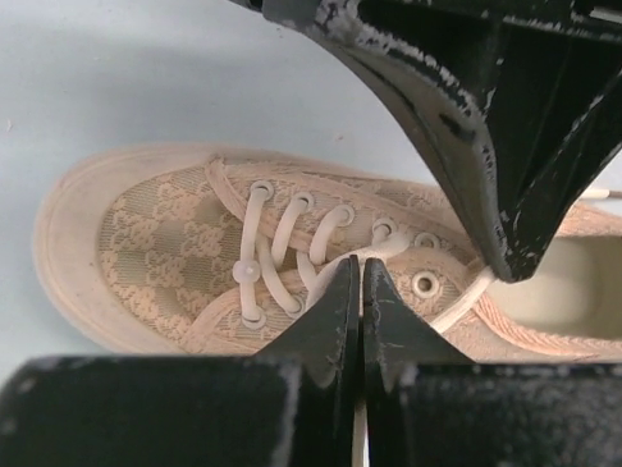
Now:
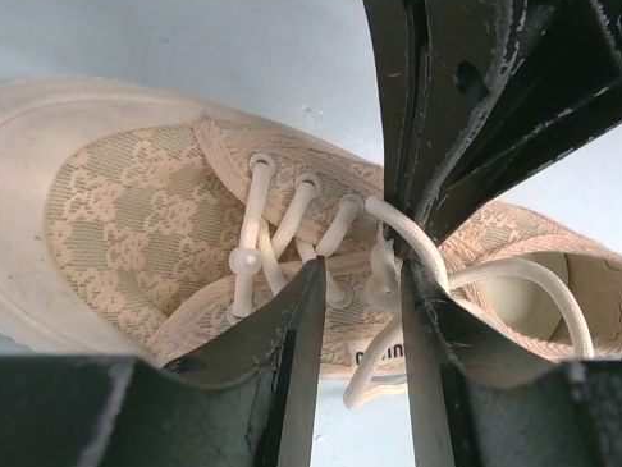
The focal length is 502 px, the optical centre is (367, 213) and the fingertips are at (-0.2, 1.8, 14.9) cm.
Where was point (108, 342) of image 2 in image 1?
[150, 343]
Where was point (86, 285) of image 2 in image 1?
[129, 299]
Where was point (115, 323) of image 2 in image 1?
[154, 327]
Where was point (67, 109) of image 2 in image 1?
[108, 168]
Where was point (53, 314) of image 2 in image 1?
[108, 321]
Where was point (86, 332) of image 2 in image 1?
[134, 334]
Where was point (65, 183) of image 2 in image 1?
[111, 222]
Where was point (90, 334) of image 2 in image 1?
[137, 336]
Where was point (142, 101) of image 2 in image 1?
[161, 154]
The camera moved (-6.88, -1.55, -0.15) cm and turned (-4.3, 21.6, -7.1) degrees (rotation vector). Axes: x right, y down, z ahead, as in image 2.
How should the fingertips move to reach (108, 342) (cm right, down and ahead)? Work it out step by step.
In image 1: (150, 343)
Lens distortion: small
Without the rotation = (150, 343) rotated by (4.3, -21.6, 7.1) degrees = (-145, 286)
Parallax in x = -145 - 108 = -253 px
Pixels from centre = -145 - 367 = -512 px
Depth = (focal length * move right - pixels from centre * move ahead) / parallax = (502 * (-6.88) - (-512) * (-0.15)) / (-253) = (-3453.76 - 76.8) / (-253) = -3530.56 / (-253) = 14.0 cm
Right of the camera = (x - centre x) * depth / focal length = (108 - 367) * 14.0 / 502 = -7.2 cm
Down from the camera = (y - centre y) * depth / focal length = (342 - 213) * 14.0 / 502 = 3.6 cm
Offset = (right, down, depth) - fingertips = (-7.2, 3.6, 14.0) - (-0.2, 1.8, 14.9) = (-7.0, 1.8, -0.9) cm
Between the fingers? no
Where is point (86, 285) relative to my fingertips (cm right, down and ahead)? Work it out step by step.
In image 1: (129, 299)
Lens distortion: small
Without the rotation = (129, 299) rotated by (4.3, -21.6, 7.1) degrees = (-177, 228)
Parallax in x = -177 - 86 = -263 px
Pixels from centre = -177 - 367 = -544 px
Depth = (focal length * move right - pixels from centre * move ahead) / parallax = (502 * (-6.88) - (-544) * (-0.15)) / (-263) = (-3453.76 - 81.6) / (-263) = -3535.36 / (-263) = 13.4 cm
Right of the camera = (x - centre x) * depth / focal length = (86 - 367) * 13.4 / 502 = -7.5 cm
Down from the camera = (y - centre y) * depth / focal length = (285 - 213) * 13.4 / 502 = 1.9 cm
Offset = (right, down, depth) - fingertips = (-7.5, 1.9, 13.4) - (-0.2, 1.8, 14.9) = (-7.3, 0.1, -1.5) cm
Between the fingers? no
